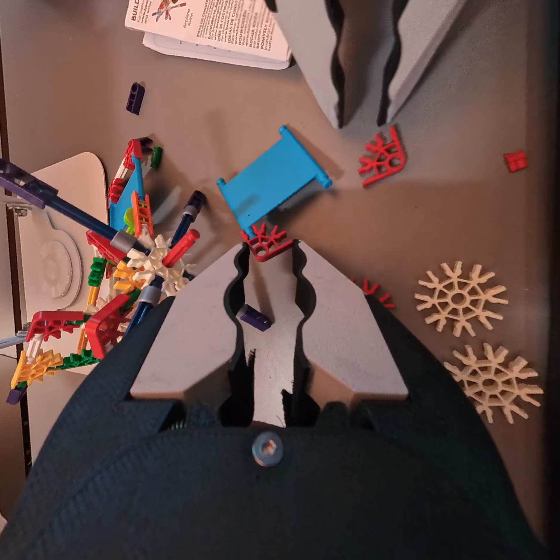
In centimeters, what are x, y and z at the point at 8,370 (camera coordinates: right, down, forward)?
(-37.8, 12.5, 34.7)

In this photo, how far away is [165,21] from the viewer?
17.4cm

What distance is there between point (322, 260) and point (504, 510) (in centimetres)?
8.5

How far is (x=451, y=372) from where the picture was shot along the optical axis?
137mm

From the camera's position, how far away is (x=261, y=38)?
0.15 metres

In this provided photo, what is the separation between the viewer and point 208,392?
0.220ft

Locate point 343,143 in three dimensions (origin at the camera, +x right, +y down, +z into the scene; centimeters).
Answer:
(3.8, -8.3, 15.3)

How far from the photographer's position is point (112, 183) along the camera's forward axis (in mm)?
221

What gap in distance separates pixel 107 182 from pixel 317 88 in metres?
0.22

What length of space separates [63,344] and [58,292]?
0.201 ft

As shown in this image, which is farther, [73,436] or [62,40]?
[62,40]

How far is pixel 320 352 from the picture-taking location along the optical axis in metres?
0.07

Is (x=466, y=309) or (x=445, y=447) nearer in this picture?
(x=445, y=447)

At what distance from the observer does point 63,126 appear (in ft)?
0.85

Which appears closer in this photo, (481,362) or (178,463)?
(178,463)

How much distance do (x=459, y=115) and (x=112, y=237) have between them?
0.607 feet

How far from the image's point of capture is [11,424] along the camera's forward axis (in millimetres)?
353

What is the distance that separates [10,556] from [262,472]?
0.134 ft

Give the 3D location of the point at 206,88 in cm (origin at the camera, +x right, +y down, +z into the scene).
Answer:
(-5.6, -14.5, 18.6)

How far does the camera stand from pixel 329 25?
0.10 meters

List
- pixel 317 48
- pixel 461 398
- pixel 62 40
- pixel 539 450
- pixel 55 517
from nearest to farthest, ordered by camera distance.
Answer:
pixel 55 517 → pixel 461 398 → pixel 317 48 → pixel 539 450 → pixel 62 40

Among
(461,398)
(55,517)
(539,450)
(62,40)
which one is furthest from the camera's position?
(62,40)

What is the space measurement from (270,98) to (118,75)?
16.3 cm
